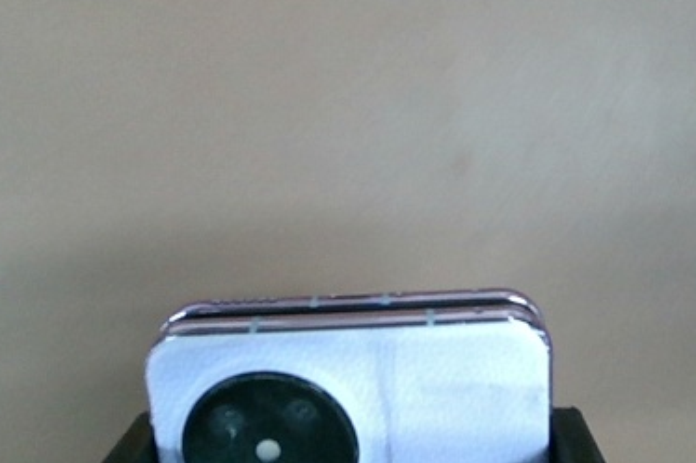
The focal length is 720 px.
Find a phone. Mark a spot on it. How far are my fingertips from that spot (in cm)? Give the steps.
Where the fingertips would meet: pixel (361, 430), depth ≈ 16.4 cm
Phone: pixel (352, 443), depth ≈ 12.8 cm
Forward = object depth − fingertip depth = 12.8 − 16.4 = -3.6 cm
Right of the fingertips ≈ 0.1 cm
Down from the fingertips ≈ -1.1 cm
Distance = √(forward² + right² + down²) = √((-3.6)² + 0.1² + (-1.1)²) = 3.8 cm
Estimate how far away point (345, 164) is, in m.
0.314
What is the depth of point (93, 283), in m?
0.304
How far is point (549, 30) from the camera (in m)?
0.324
